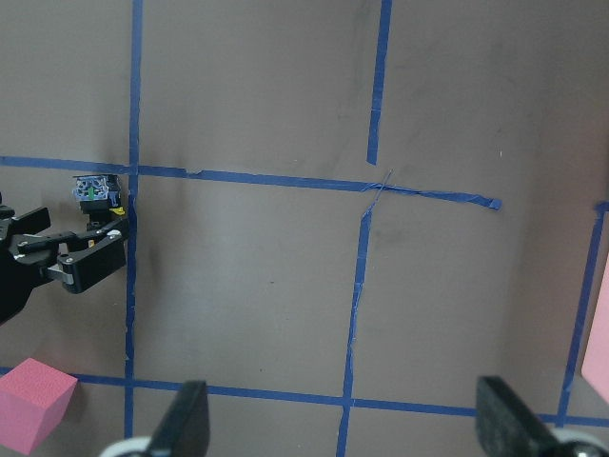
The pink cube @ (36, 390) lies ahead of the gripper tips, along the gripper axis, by 27.6 centimeters.
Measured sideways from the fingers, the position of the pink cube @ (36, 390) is 29.2 centimeters to the left.
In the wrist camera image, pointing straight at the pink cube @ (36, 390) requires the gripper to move down.
